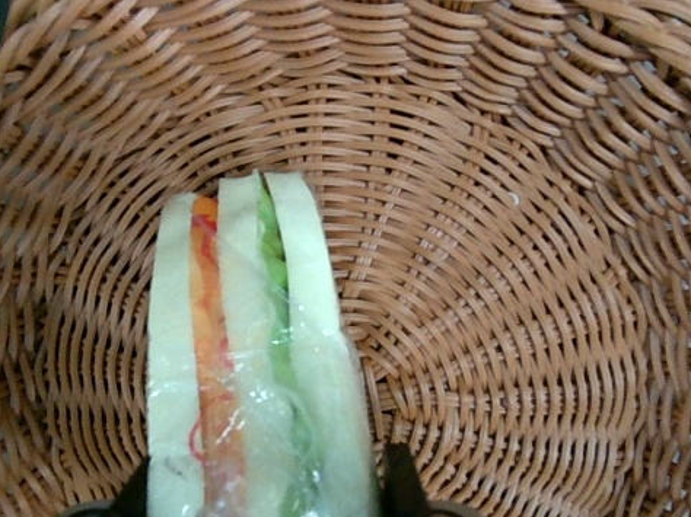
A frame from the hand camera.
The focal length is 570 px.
What depth would a depth sensor at the camera report for the basket located at (510, 222)? -> Depth: 0.190 meters.
In this picture, how far from the camera is the small triangular white-bread sandwich located at (257, 412)? -> The camera is 0.129 meters from the small triangular white-bread sandwich located at (257, 412).
The surface at (48, 325) is less than 0.1 meters from camera, true? True or false? -> False.
Measure the surface at (139, 83) to the surface at (680, 459), straight line. -> Around 0.211 meters.
What is the depth value of the surface at (489, 149)? -> 0.188 meters from the camera.
Does the surface at (166, 35) lie beyond 0.37 meters of the camera? True or false? -> False.
Is the surface at (83, 297) nearer to the point the photo was taken from than the surface at (139, 83)? True or false? -> False.
is the camera less than 0.1 meters away from the surface at (680, 459)
True or false? -> False.
